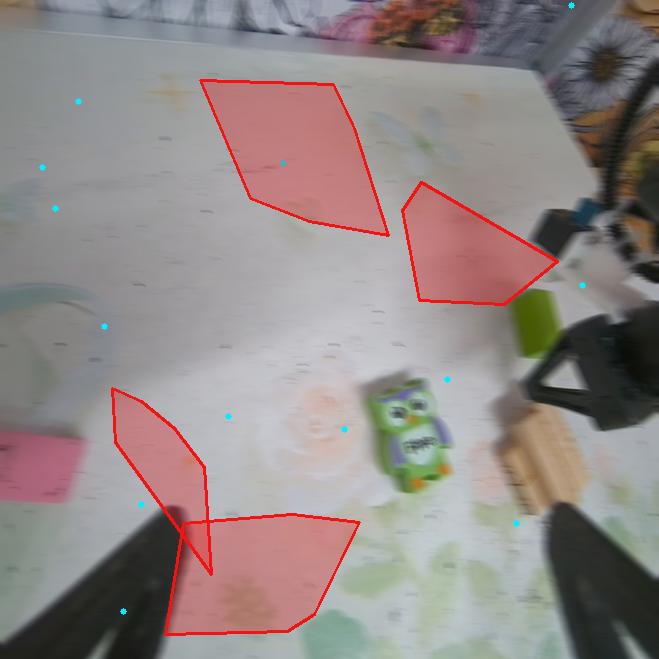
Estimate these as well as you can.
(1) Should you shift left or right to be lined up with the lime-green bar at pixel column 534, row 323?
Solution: right
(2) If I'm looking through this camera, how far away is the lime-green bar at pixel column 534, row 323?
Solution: 367 mm
